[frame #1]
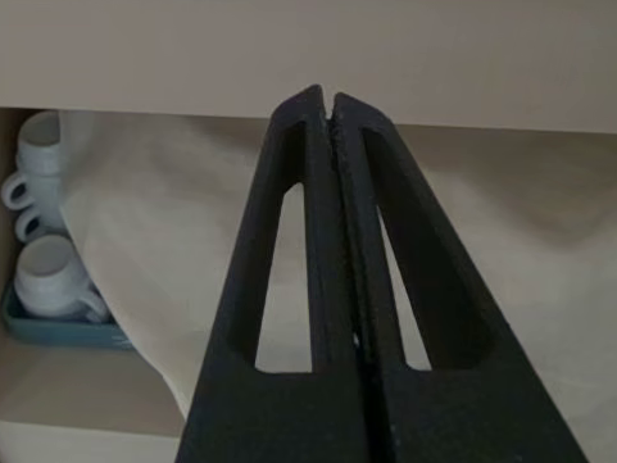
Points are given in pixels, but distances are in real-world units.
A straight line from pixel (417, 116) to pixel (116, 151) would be 35.4 cm long.
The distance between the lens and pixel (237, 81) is 41.7 cm.
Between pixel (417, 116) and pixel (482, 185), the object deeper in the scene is pixel (482, 185).
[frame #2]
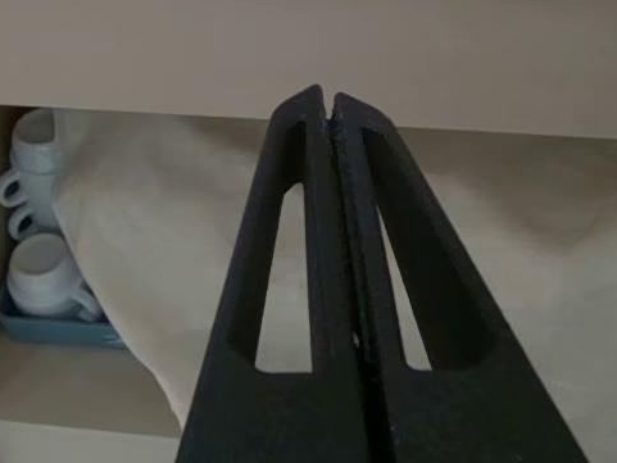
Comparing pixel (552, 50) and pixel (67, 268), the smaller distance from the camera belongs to pixel (552, 50).
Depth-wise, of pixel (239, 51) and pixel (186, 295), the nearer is pixel (239, 51).
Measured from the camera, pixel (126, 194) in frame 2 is 69.6 cm away.
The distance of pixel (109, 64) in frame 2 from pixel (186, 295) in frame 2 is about 32.8 cm.
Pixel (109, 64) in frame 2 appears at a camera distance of 41.3 cm.
